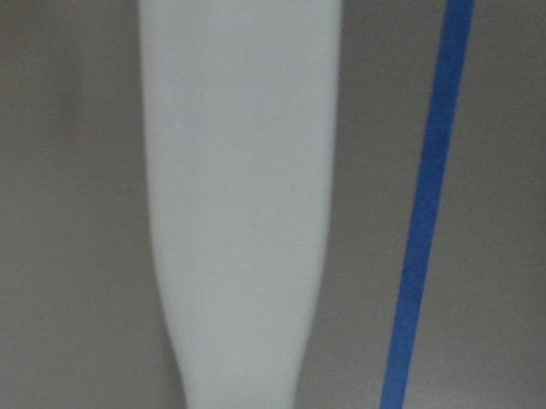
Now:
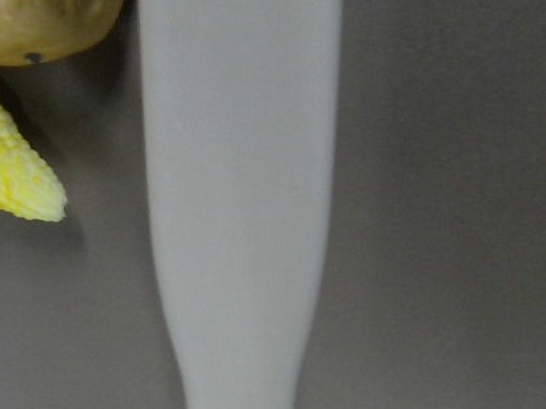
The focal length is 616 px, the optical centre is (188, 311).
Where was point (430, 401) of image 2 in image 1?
[138, 377]
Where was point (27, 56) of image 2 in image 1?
out of view
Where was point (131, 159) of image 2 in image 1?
out of view
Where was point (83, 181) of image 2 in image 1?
out of view
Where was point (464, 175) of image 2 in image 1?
hidden
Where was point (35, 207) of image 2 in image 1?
out of view
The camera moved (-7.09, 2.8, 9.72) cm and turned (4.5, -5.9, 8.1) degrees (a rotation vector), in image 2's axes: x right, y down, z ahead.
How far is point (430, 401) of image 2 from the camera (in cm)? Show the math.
Same point in image 1: (138, 377)
Lens distortion: small
Corrected for the turn = (138, 377) rotated by (-4.5, 5.9, -8.1) degrees = (214, 428)
Disparity in x = 214 − 430 = -216 px
Pixels from centre = 214 − 188 = 26 px
Depth = (focal length × move right − pixels from centre × move ahead) ÷ disparity = (616 × (-7.09) − 26 × 9.72) ÷ (-216) = (-4367.44 − 252.72) ÷ (-216) = -4620.16 ÷ (-216) = 21.4 cm
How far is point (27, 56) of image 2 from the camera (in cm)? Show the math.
Same point in image 1: out of view, so can't triangulate
Depth ≈ 18.7 cm
